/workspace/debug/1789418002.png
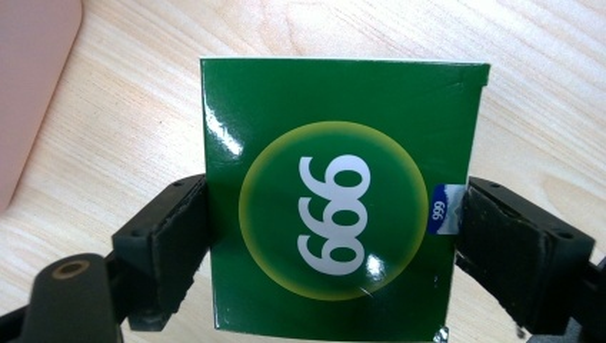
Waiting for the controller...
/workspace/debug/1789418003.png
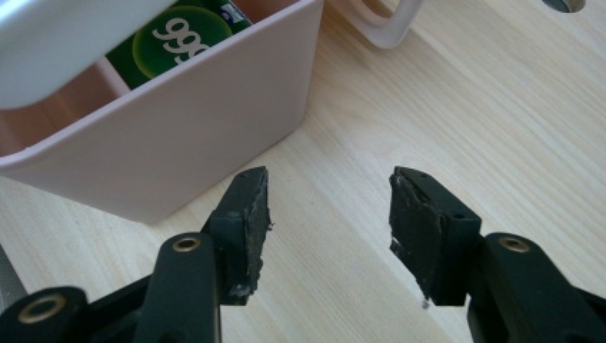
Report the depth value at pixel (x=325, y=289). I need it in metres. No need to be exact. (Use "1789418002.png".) 0.09 m.
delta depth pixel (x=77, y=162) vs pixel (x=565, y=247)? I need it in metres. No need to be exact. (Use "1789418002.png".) 0.11 m.
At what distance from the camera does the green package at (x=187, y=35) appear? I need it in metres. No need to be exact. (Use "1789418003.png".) 0.17 m.
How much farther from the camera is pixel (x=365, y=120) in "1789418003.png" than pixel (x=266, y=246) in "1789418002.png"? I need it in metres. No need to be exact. 0.16 m.
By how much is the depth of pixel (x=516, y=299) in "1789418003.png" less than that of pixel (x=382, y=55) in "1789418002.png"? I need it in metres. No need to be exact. 0.10 m.
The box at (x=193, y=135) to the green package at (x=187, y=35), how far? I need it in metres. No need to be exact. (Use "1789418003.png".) 0.07 m.
